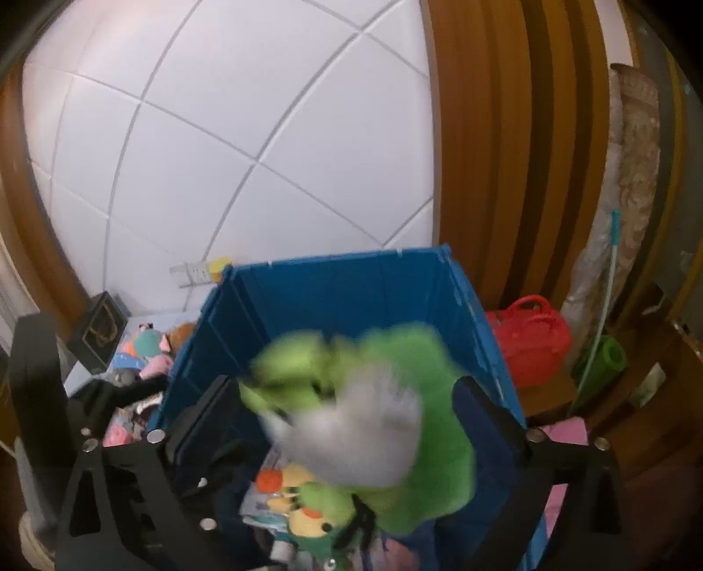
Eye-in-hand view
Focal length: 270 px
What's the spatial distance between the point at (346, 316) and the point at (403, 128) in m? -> 0.461
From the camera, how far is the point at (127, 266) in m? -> 0.777
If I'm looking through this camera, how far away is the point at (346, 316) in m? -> 0.539
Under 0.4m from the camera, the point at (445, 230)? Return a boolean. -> false
